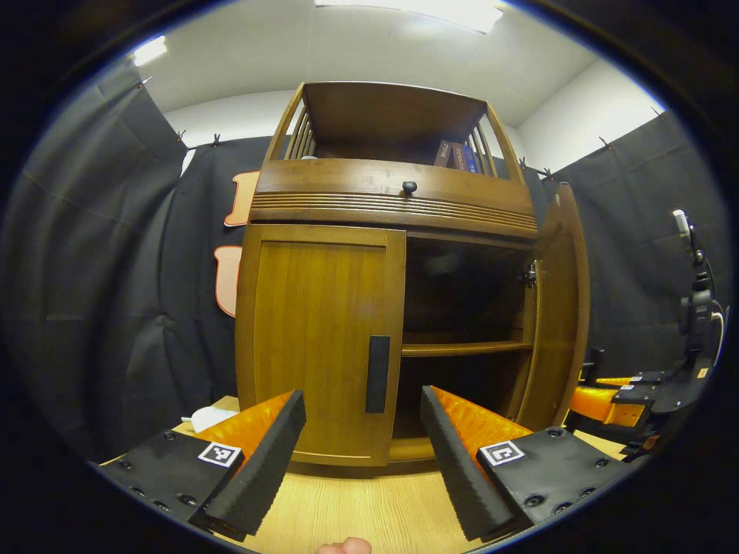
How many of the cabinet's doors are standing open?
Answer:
One
The wooden shoe cabinet at pixel x=395, y=204 — depth? Use a full sentence.
Answer:
The distance from the camera to the wooden shoe cabinet at pixel x=395, y=204 is 40.4 centimetres.
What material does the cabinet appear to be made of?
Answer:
Wood
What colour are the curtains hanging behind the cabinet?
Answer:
Dark grey or black
